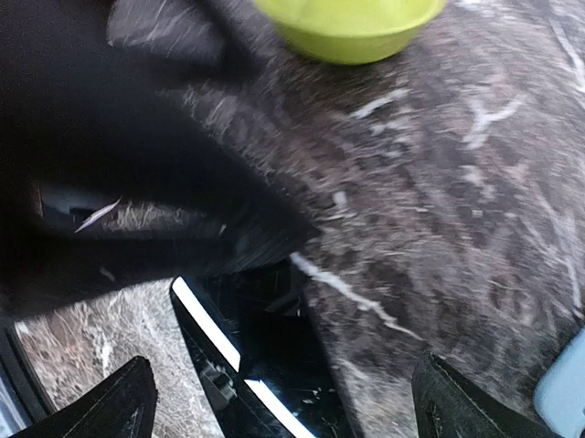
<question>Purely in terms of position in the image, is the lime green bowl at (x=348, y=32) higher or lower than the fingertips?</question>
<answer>higher</answer>
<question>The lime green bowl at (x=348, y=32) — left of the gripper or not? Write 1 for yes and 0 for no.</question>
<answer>0</answer>
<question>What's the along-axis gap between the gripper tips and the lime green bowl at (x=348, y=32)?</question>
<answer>9.1 cm</answer>
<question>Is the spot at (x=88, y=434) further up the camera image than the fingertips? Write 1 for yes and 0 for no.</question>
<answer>0</answer>
